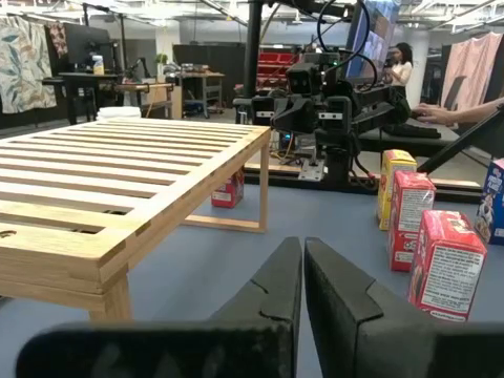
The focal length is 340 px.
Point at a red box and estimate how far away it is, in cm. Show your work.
Position in the image: (228, 194)
Edges: (216, 206), (244, 181)
Apparent span = sqrt((244 - 216)^2 + (206 - 181)^2) = 38 px
Physical span ≈ 7.6 cm
Distance from the camera = focal length * physical span / apparent span = 340 * 7.6 / 38 = 68.0 cm
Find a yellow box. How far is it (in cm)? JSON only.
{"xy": [398, 161], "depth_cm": 53.8}
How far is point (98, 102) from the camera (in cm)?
409.9
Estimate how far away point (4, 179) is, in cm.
23.9
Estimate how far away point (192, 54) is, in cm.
524.2
